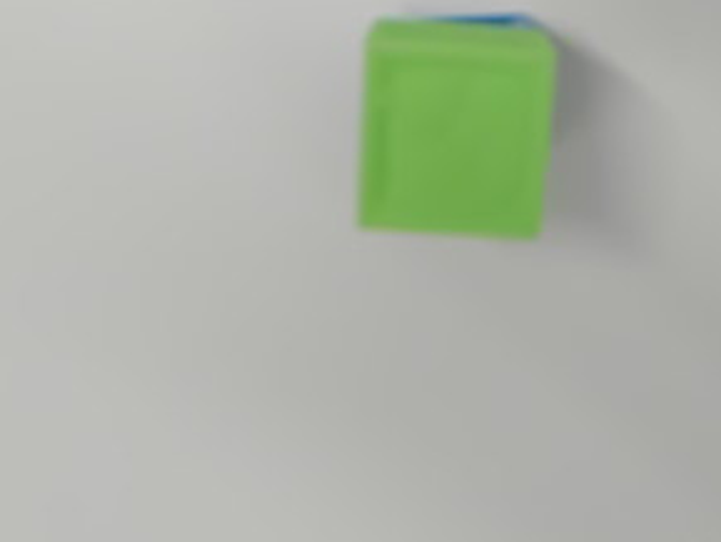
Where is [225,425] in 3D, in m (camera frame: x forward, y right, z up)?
(0.501, -0.052, -0.061)

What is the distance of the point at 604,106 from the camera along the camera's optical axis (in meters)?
0.456

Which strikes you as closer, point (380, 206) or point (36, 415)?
point (380, 206)

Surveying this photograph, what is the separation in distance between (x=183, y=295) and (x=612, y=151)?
6.73 inches

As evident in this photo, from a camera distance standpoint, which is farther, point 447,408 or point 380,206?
point 447,408

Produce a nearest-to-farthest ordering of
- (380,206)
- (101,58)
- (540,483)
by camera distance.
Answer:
1. (380,206)
2. (101,58)
3. (540,483)

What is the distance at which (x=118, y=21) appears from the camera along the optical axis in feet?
1.520

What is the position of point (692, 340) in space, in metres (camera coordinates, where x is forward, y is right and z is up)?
(0.477, 0.127, -0.027)

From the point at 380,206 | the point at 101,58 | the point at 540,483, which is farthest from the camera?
the point at 540,483

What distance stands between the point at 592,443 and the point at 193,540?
0.540 feet

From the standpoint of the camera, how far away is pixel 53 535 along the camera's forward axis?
1.705 feet

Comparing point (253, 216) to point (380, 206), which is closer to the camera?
point (380, 206)

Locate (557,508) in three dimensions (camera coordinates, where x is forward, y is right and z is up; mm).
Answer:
(499, 79, -95)

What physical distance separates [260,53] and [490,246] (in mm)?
110

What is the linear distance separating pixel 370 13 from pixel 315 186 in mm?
66

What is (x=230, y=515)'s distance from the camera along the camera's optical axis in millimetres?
512

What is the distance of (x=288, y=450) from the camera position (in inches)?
19.78

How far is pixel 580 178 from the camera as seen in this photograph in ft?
1.522

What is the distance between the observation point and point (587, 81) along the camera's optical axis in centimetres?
45.4

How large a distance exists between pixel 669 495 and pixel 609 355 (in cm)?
6.4

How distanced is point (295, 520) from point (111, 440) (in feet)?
0.259

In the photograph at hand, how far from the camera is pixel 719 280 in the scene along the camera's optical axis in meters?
0.469

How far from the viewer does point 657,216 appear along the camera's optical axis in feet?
1.525
